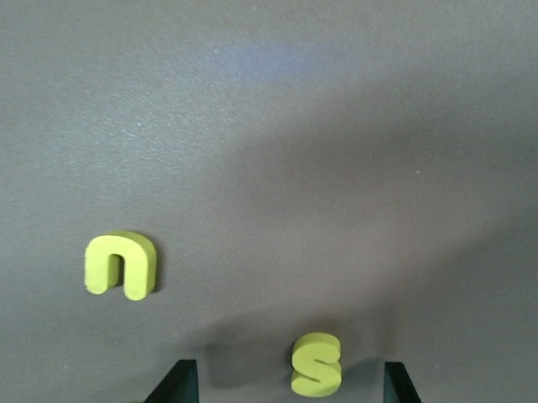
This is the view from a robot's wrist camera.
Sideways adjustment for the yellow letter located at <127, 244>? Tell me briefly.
It's 5.9 cm to the left.
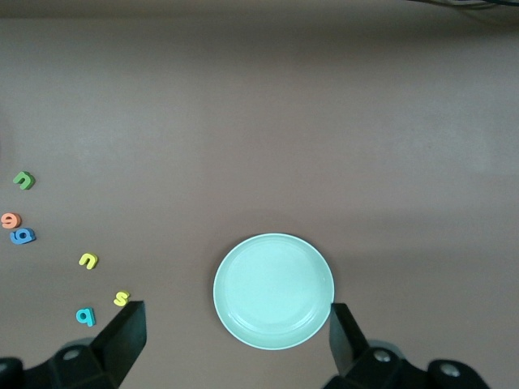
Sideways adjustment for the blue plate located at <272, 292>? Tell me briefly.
It's 3.4 cm to the right.
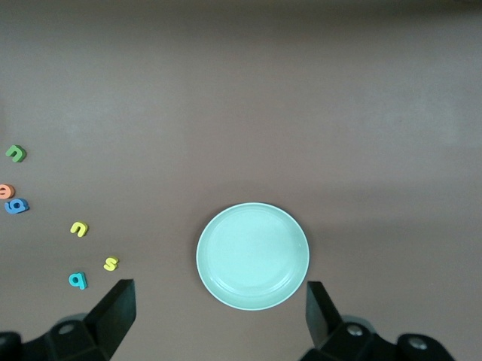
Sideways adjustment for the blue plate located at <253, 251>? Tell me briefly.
It's 3.4 cm to the right.
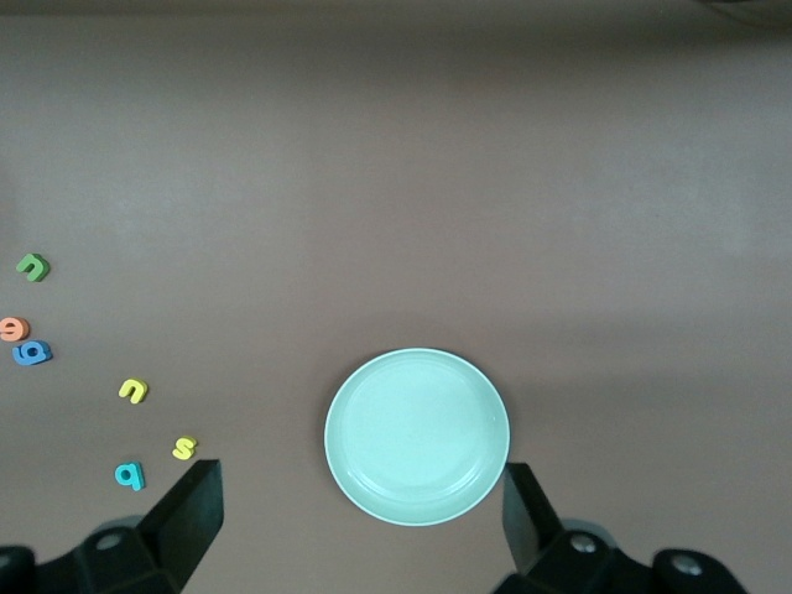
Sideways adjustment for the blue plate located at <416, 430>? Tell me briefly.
It's 3.4 cm to the right.
